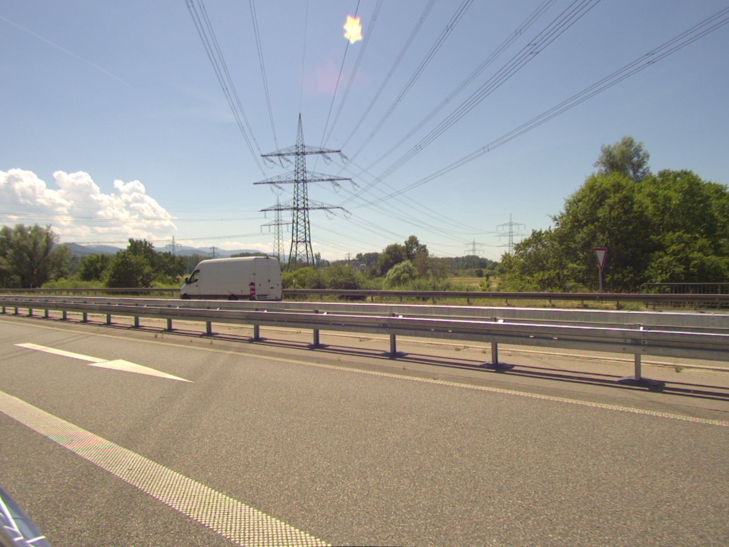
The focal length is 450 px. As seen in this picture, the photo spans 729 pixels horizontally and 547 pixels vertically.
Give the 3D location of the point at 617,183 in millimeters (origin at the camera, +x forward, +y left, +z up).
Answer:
(35924, -19866, 6905)

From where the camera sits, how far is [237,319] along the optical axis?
1095 centimetres

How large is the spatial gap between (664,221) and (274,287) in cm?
3518

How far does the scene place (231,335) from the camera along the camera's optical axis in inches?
472

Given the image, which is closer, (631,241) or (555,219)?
(631,241)

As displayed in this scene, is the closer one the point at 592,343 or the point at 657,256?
the point at 592,343

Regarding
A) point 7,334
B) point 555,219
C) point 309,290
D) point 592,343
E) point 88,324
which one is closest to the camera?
point 592,343

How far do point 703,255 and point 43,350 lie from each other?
120ft

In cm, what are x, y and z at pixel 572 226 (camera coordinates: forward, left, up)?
(3765, -1710, 379)

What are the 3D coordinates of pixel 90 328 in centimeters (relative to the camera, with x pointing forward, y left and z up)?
(1464, 887, -174)

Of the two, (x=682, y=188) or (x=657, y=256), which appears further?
(x=682, y=188)

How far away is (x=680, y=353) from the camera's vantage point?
5.62 metres

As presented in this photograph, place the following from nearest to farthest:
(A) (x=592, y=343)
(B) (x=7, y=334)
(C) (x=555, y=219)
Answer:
(A) (x=592, y=343) → (B) (x=7, y=334) → (C) (x=555, y=219)

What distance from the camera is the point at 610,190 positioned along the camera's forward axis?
36.6m

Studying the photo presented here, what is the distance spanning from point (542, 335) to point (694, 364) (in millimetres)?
2518

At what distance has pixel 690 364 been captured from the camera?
7052 millimetres

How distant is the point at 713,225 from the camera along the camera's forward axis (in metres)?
33.9

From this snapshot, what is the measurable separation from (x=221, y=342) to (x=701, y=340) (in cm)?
921

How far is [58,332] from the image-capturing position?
13.6 metres

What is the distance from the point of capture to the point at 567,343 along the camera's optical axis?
6.38 meters

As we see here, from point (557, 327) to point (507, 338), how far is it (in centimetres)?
75

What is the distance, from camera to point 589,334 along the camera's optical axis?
6.25 m

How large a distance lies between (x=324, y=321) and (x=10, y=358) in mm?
6104
